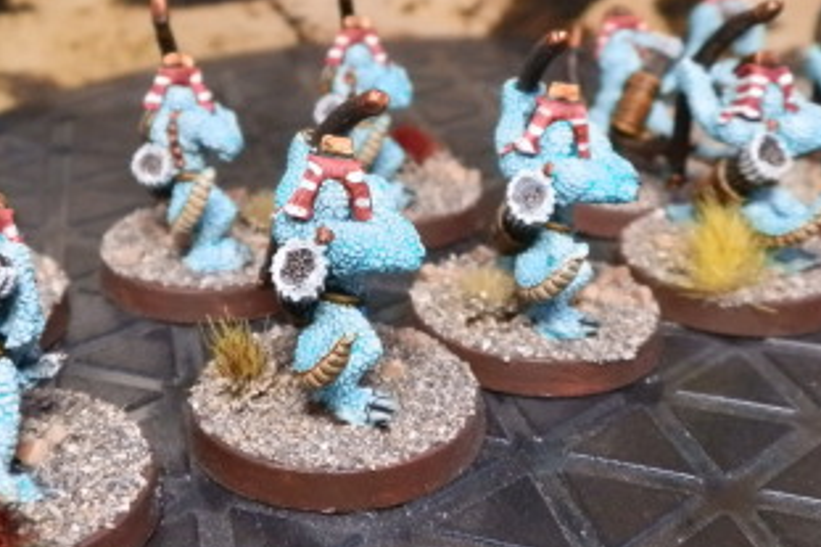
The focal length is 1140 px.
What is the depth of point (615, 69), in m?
0.132
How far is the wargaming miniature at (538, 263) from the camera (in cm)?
10.9
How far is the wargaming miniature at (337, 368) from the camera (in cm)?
9.4
